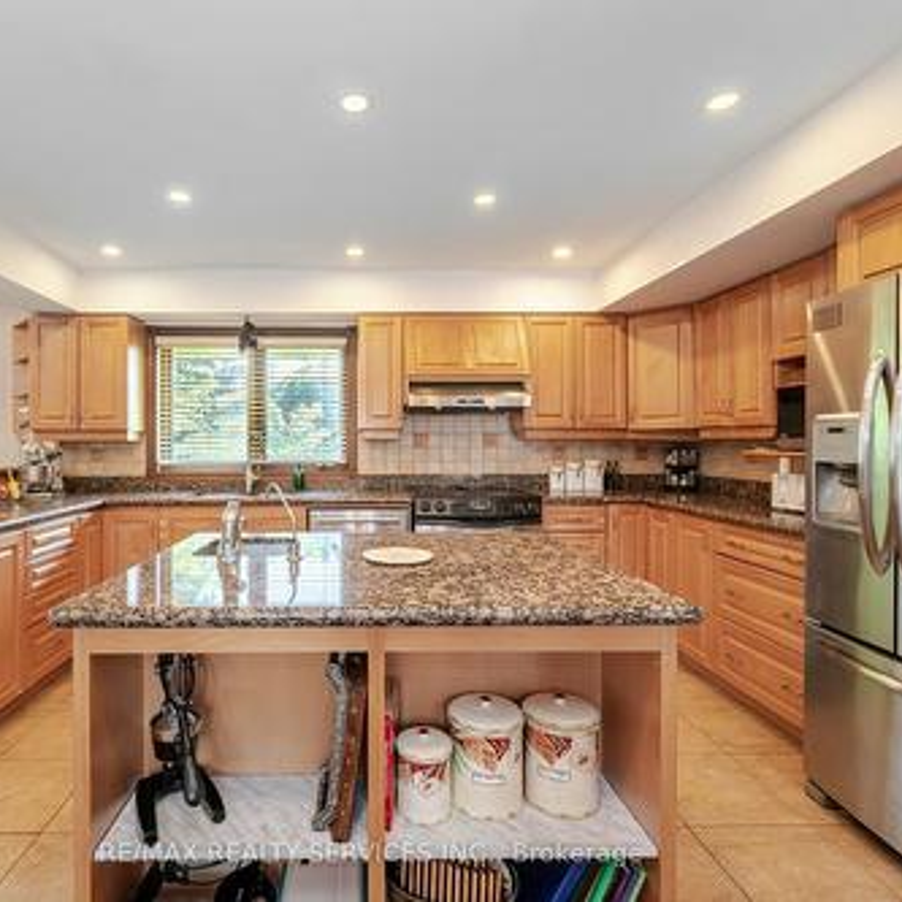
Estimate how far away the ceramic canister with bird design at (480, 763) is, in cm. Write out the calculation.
Edge pixels: (483, 692), (482, 819)
Actual span ≈ 30.5 cm
Span in pixels = √((483 - 482)² + (819 - 692)²) = 127 px
Focal length ≈ 570 px
Distance = focal length × actual span / span in pixels = 570 × 30.5 / 127 = 136.9 cm
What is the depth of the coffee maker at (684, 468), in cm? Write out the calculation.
Edge pixels: (682, 443), (682, 493)
Actual span ≈ 37.1 cm
Span in pixels = 493 - 443 = 50 px
Distance = focal length × actual span / span in pixels = 570 × 37.1 / 50 = 422.9 cm
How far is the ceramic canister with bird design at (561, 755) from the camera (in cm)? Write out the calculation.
Edge pixels: (562, 693), (561, 817)
Actual span ≈ 30.1 cm
Span in pixels = √((562 - 561)² + (817 - 693)²) = 124 px
Distance = focal length × actual span / span in pixels = 570 × 30.1 / 124 = 138.4 cm
